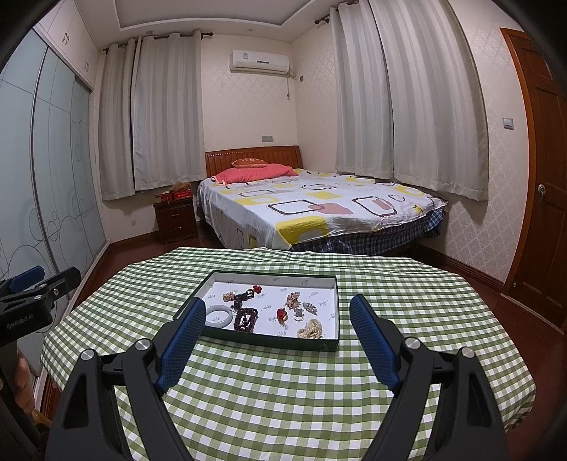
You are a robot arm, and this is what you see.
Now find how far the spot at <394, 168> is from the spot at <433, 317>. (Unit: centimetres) Around 169 cm
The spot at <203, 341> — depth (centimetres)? Around 38 cm
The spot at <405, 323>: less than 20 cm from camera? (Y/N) N
